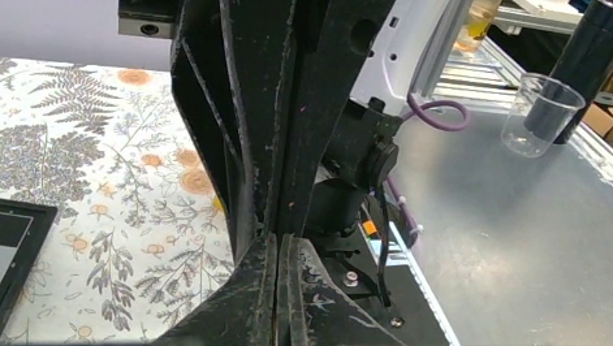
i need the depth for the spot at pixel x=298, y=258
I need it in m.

0.123 m

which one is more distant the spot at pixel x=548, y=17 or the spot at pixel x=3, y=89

The spot at pixel x=548, y=17

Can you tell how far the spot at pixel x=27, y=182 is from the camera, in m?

0.504 m

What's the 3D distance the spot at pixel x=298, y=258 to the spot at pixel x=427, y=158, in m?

0.615 m

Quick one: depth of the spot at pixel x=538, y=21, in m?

1.298 m

